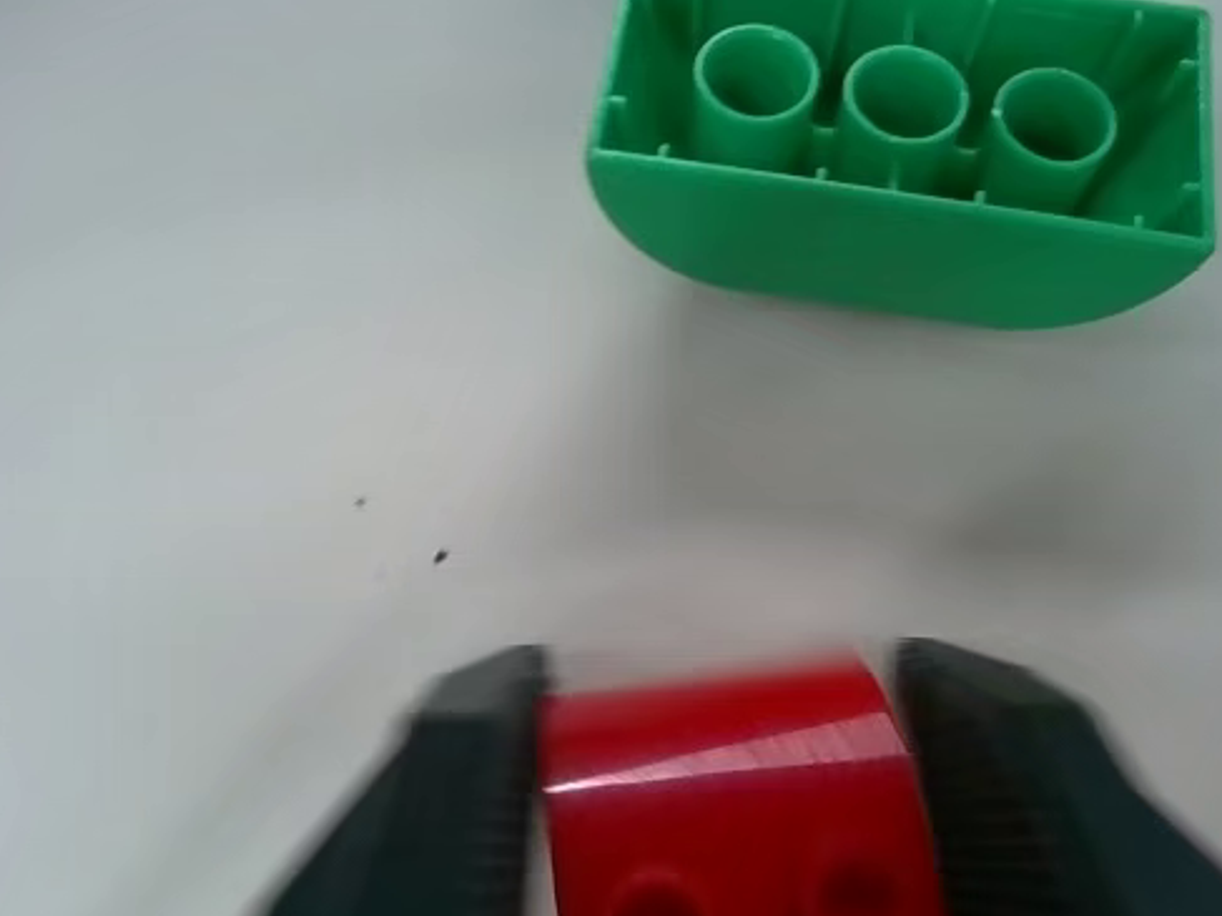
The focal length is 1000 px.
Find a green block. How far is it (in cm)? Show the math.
Pixel: (952, 154)
Edges: (588, 159), (1210, 159)
Apparent size = 1210 - 588 = 622 px
True size ≈ 6.0 cm
Distance from the camera = focal length × true size / apparent size = 1000 × 6.0 / 622 = 9.6 cm
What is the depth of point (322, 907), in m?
0.066
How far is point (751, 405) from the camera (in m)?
0.120
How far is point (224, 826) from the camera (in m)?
0.106
